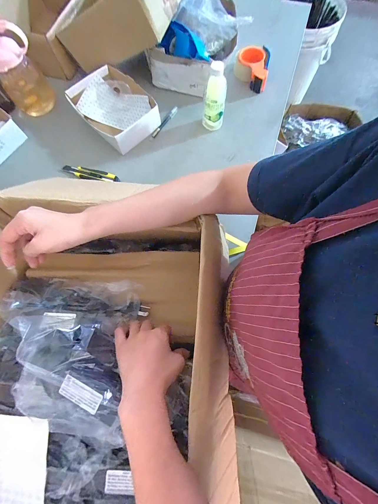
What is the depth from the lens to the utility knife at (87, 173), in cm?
64.3
